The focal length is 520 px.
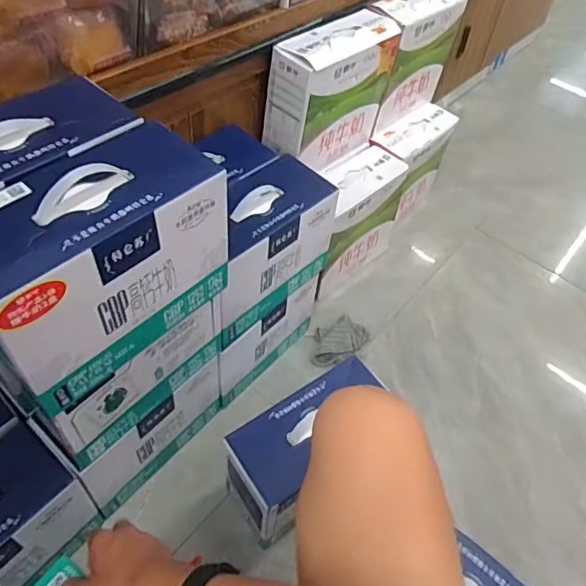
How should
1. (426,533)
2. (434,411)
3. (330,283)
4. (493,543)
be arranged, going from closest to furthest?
1. (426,533)
2. (493,543)
3. (434,411)
4. (330,283)

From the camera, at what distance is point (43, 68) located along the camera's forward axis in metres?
0.636

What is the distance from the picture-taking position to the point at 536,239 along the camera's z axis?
4.863 feet

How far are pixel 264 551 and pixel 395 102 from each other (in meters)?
0.939

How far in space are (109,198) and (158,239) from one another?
0.211ft

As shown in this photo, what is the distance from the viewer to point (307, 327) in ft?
3.834

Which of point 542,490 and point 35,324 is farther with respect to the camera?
point 542,490

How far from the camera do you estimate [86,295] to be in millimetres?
533

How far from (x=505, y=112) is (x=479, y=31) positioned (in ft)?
1.492

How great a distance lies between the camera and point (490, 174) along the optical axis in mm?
1526

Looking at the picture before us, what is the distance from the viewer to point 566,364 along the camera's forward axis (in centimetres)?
116.0

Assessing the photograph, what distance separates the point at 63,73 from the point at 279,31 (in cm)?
39.8

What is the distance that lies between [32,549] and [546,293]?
116.8 cm

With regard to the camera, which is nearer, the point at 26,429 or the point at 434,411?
the point at 26,429

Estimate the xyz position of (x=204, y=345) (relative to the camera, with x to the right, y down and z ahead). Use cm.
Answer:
(-14.1, 8.1, 85.9)

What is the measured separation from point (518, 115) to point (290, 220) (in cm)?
146.4

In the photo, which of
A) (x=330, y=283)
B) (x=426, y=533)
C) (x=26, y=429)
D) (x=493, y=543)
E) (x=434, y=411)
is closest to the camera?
(x=426, y=533)

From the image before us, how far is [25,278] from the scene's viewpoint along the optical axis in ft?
1.548

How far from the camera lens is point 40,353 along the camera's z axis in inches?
21.17

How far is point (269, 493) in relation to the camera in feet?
2.578

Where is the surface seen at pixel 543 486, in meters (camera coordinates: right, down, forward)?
(0.464, 0.352, 0.995)

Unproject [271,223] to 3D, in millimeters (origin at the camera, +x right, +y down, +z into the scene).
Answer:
(-32, -110, 809)
